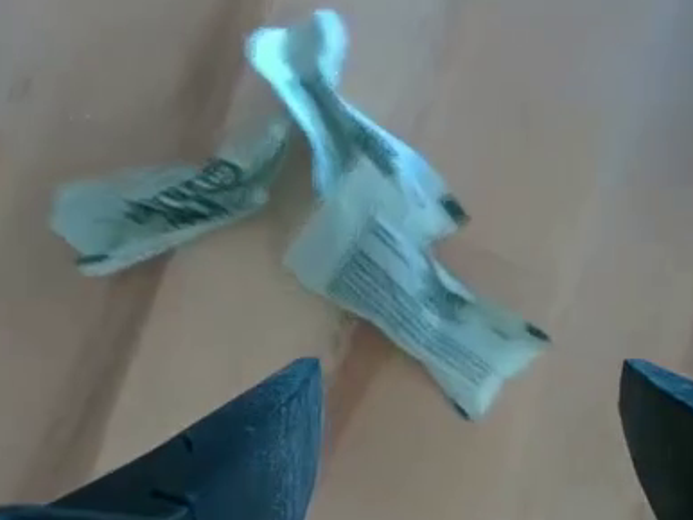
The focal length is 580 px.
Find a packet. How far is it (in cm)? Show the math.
Position in the image: (133, 214)
Edges: (63, 236), (279, 169)
Apparent span = √((279 − 63)² + (236 − 169)²) = 226 px
True span ≈ 5.0 cm
Depth = focal length × true span / apparent span = 580 × 5.0 / 226 = 12.8 cm
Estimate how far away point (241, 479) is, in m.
0.070
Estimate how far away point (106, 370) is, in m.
0.133
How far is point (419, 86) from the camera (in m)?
0.142
